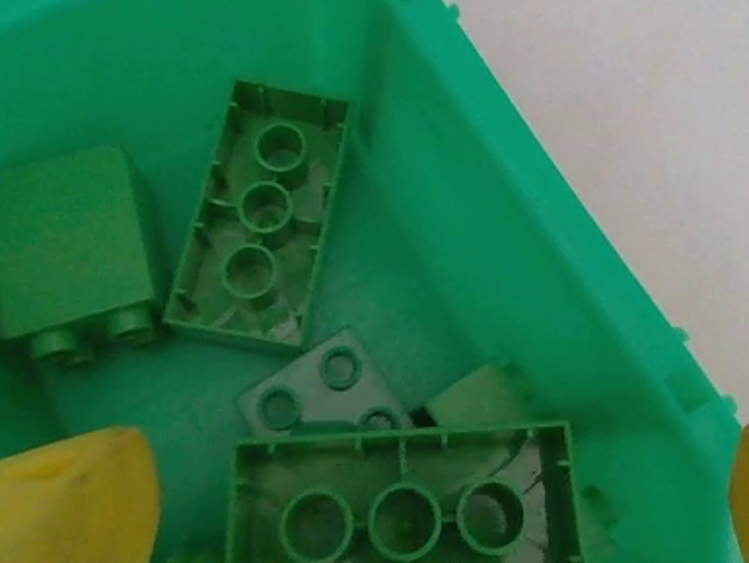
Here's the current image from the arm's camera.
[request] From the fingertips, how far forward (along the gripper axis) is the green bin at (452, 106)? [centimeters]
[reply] ~6.7 centimeters
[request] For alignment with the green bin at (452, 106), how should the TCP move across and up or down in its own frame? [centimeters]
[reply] right 0.2 centimeters / up 2.2 centimeters
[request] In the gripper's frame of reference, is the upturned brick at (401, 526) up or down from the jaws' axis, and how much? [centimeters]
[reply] down 4.5 centimeters
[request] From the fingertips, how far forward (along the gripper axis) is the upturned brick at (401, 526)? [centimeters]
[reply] ~2.9 centimeters
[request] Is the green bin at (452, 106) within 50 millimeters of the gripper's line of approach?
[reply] yes
